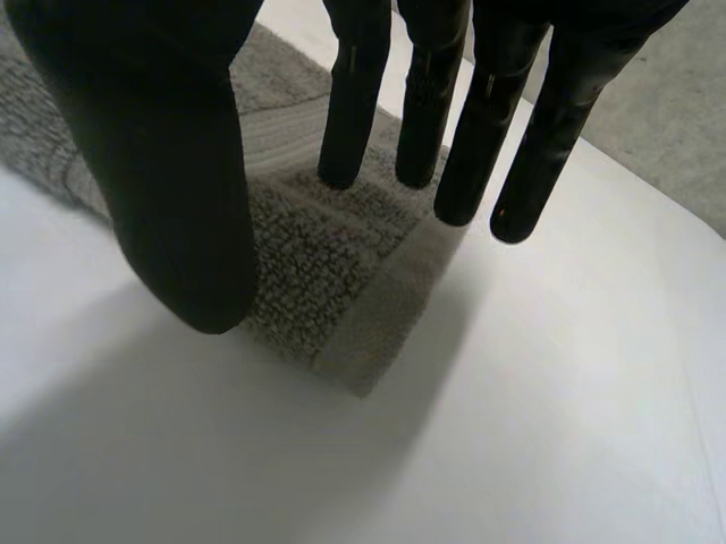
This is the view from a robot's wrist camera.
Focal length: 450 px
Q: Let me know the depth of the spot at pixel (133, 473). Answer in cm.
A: 9.8 cm
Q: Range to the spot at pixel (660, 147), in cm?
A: 57.0 cm
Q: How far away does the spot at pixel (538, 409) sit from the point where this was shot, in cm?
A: 16.3 cm
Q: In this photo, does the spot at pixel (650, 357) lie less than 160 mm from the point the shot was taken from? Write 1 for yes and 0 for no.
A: 0
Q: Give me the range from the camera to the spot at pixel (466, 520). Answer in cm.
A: 12.5 cm
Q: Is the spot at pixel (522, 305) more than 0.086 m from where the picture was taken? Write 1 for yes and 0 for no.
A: 1
